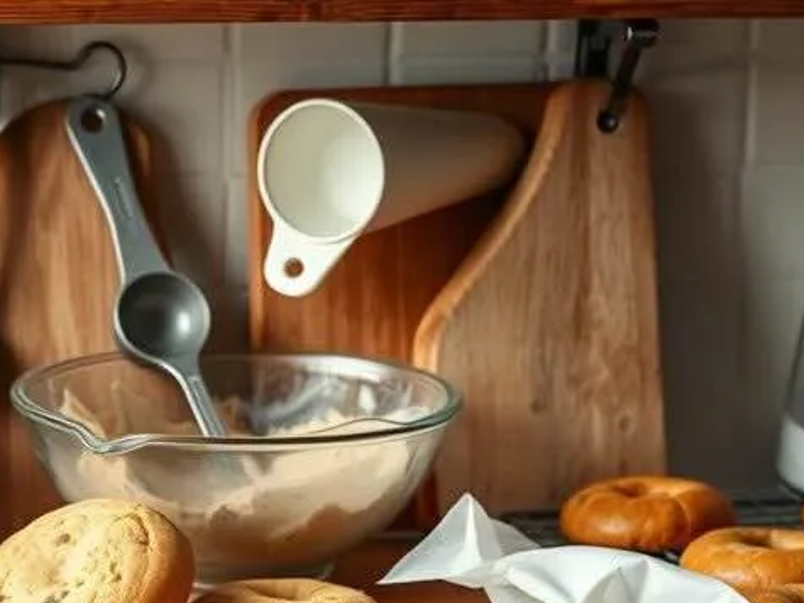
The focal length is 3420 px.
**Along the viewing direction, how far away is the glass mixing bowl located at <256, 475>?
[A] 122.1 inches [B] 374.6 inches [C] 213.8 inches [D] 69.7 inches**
D

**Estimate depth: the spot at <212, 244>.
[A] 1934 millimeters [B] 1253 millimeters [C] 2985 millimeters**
A

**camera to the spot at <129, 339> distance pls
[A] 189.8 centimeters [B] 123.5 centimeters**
A

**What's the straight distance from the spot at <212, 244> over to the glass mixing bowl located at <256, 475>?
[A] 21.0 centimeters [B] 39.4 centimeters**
A

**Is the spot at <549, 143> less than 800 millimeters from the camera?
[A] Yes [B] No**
B

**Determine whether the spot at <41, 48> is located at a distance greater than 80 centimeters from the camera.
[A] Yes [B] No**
A

